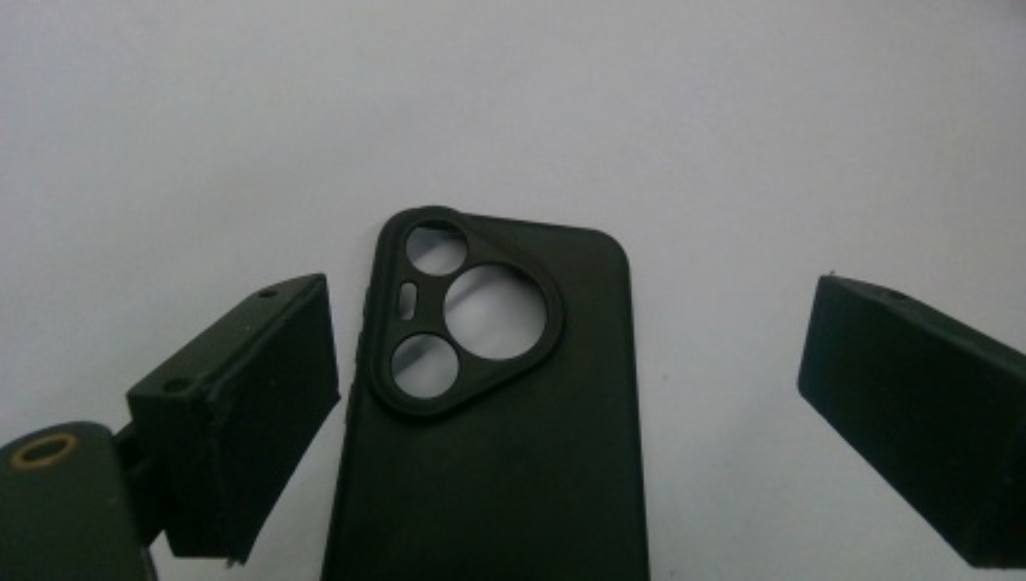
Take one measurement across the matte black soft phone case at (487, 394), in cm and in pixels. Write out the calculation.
Real size ≈ 7.7 cm
Edges: (352, 394), (635, 394)
Size in the image = 635 − 352 = 283 px
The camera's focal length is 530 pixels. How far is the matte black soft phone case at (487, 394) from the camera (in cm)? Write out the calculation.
Depth = focal length × real size ÷ size in the image = 530 × 7.7 ÷ 283 = 14.4 cm
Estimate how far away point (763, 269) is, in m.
0.186
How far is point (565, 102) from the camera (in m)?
0.205
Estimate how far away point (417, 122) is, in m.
0.189
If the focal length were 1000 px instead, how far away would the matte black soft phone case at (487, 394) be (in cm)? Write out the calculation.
Depth = focal length × real size ÷ size in the image = 1000 × 7.7 ÷ 283 = 27.2 cm
